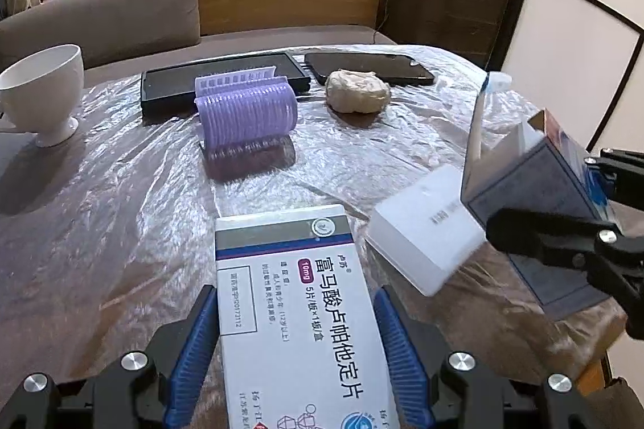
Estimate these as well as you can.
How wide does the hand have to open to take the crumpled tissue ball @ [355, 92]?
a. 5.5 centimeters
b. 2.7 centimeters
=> a. 5.5 centimeters
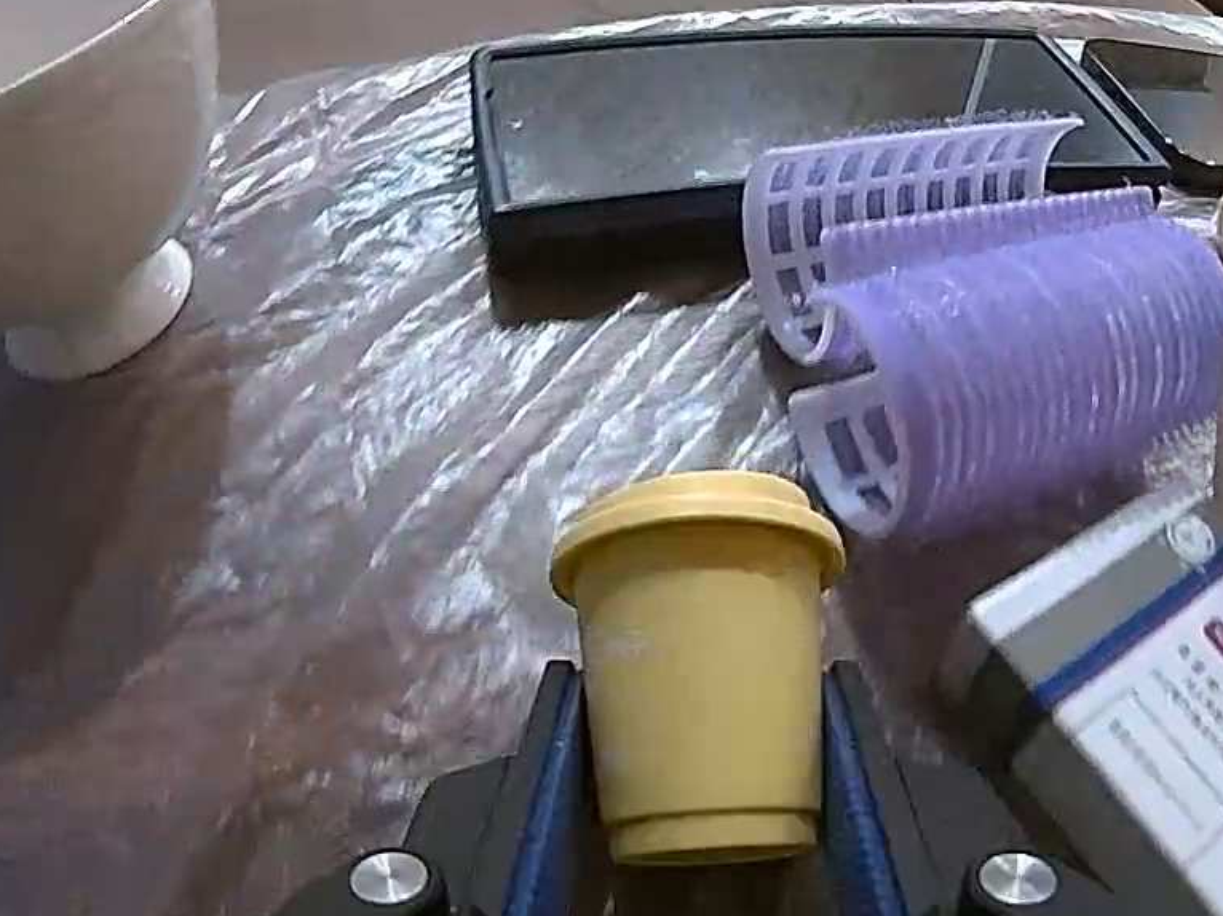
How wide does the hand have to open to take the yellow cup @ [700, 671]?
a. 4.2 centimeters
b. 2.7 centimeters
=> b. 2.7 centimeters
